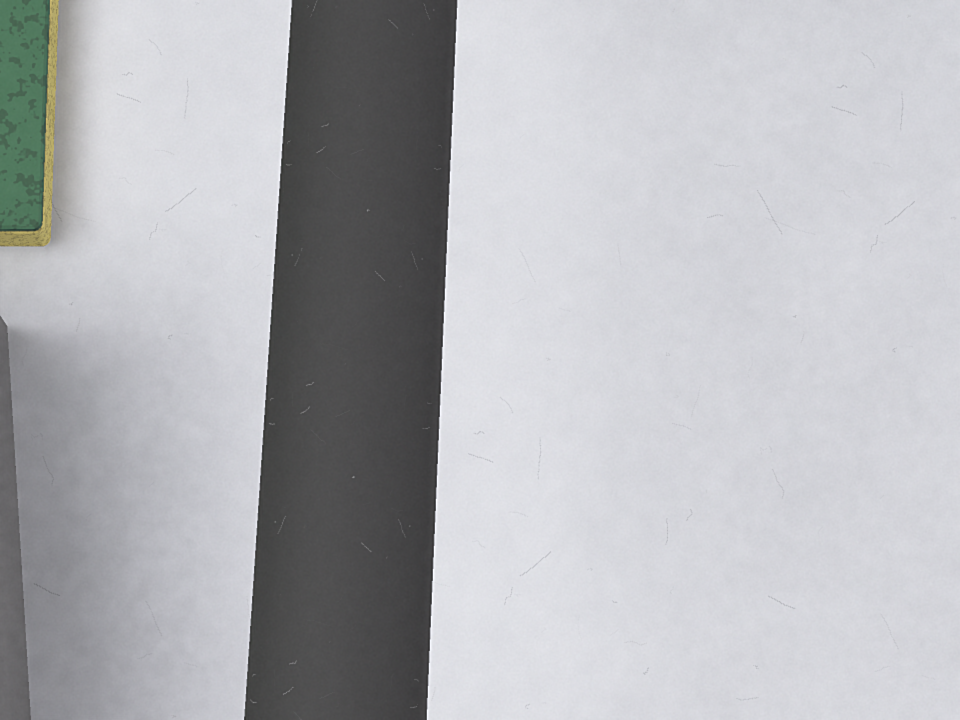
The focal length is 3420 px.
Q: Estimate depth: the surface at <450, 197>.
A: It's roughly 1.27 meters from the lens.
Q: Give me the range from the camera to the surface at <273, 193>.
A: About 1.27 meters from the camera.
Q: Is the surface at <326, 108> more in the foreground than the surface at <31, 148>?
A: yes
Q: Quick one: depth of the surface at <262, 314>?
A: The surface at <262, 314> sits about 1.26 meters away.
